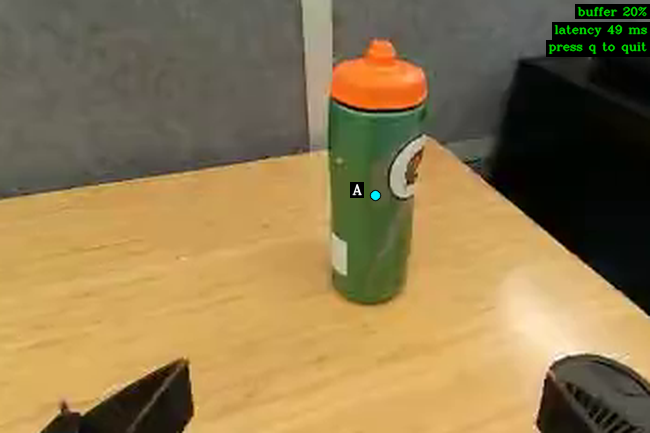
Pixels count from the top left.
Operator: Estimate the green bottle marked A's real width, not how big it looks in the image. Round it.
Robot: 7 cm
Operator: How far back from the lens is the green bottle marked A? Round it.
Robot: 34 cm
